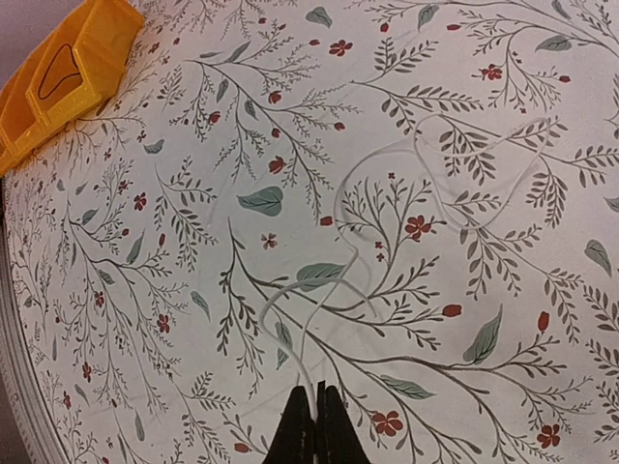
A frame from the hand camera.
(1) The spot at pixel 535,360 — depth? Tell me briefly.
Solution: Along the camera's viewing axis, the spot at pixel 535,360 is 131 mm out.
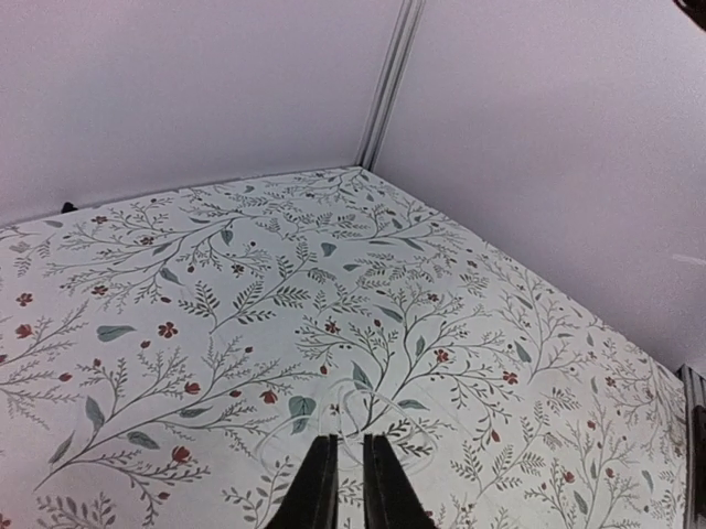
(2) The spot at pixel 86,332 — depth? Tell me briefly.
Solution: Along the camera's viewing axis, the spot at pixel 86,332 is 243 mm out.
